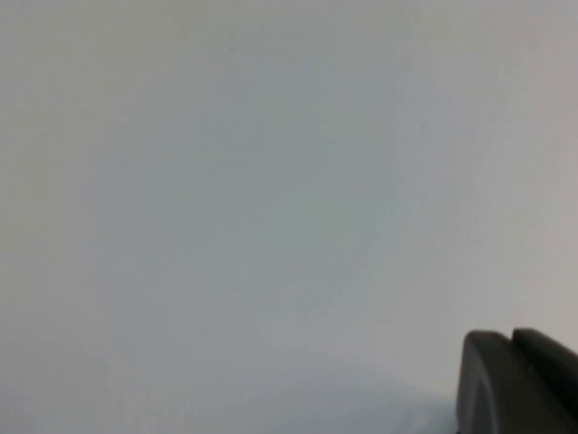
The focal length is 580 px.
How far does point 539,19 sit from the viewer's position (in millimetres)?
490

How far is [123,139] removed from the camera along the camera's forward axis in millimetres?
499

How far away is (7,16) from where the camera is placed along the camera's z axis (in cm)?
49.6

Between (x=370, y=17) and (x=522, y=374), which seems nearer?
(x=522, y=374)

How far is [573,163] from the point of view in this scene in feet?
1.626

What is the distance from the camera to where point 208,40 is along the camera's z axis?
0.495 metres

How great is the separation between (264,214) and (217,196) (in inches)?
1.72

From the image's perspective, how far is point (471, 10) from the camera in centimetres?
49.0

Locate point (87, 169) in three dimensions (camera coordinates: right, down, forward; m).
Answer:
(-0.172, -0.041, 0.500)

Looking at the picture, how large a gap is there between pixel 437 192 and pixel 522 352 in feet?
1.339

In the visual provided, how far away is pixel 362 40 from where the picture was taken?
492mm

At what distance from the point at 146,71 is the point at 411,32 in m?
0.224

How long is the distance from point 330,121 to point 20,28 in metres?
0.274

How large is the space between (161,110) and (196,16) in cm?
8.4

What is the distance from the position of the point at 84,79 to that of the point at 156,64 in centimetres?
6.2

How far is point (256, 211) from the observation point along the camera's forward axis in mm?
500

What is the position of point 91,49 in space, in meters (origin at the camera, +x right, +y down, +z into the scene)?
(-0.167, -0.141, 0.496)

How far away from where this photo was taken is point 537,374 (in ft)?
0.306

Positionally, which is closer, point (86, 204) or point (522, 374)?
point (522, 374)

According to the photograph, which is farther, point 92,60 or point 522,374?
point 92,60

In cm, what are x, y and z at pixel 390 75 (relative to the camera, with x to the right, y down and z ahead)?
(8.5, -11.9, 49.3)
